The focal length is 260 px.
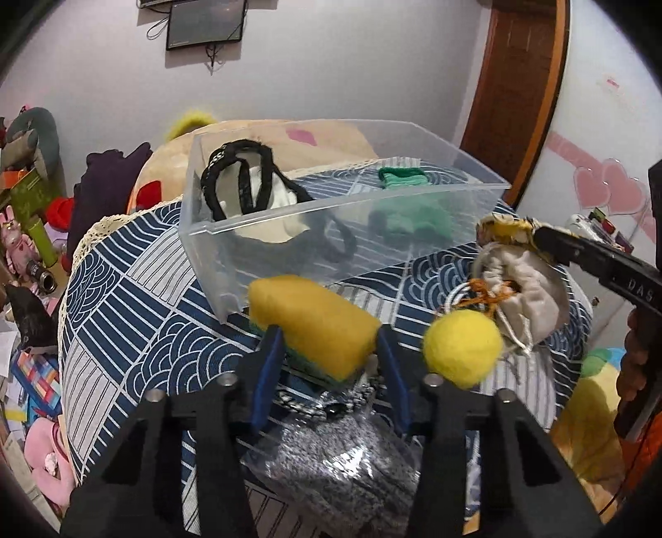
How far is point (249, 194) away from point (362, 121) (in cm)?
16.6

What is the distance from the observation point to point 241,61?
952 mm

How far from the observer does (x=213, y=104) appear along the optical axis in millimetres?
1065

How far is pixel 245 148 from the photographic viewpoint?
193mm

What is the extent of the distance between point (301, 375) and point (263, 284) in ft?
0.191

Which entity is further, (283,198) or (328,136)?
(328,136)

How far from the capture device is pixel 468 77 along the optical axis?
1.503 m

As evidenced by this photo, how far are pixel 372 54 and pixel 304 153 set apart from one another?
155.8 cm

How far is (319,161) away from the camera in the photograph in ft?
0.946

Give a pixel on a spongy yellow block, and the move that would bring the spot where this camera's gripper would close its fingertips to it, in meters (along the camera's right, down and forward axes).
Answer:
(310, 327), offset (-0.010, -0.007, -0.015)

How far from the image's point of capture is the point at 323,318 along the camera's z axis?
0.116 meters

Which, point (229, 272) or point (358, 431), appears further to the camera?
point (229, 272)

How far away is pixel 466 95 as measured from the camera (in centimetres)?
164.0

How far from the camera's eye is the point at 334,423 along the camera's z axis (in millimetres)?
110

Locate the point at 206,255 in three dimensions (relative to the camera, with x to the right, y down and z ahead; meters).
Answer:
(-0.060, -0.006, 0.110)

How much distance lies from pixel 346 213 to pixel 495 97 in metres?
2.297

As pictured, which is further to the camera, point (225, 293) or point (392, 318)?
point (392, 318)

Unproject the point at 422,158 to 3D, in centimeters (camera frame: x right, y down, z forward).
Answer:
(11.0, -13.4, 27.7)

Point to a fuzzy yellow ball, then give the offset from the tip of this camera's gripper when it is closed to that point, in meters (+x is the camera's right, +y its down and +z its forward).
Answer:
[461,347], offset (0.068, 0.007, -0.014)

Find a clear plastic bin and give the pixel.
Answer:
(343,215)
